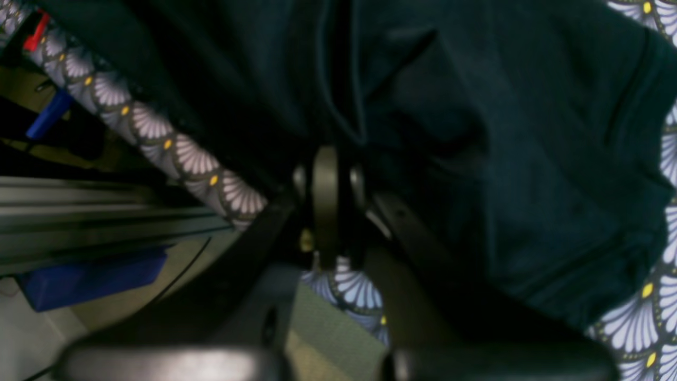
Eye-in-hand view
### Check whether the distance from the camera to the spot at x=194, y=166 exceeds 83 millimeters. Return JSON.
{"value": true}

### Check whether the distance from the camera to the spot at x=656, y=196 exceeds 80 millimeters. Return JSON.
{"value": true}

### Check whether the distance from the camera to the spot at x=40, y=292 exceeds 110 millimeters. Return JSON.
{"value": true}

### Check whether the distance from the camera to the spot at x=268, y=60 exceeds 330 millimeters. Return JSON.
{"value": false}

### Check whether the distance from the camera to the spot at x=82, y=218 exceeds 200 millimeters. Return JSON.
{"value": true}

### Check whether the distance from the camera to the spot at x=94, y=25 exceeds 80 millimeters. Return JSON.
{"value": true}

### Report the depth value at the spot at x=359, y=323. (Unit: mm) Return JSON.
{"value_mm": 144}

